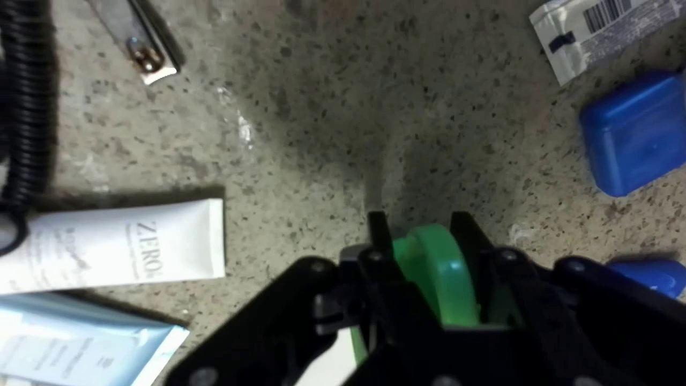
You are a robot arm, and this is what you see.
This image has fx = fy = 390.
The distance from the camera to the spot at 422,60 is 0.154 m.
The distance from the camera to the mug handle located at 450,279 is 0.136 m.
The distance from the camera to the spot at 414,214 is 0.195 m.
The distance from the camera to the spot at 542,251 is 0.226 m.
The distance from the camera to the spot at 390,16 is 0.143 m.
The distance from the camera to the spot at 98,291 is 0.189 m.
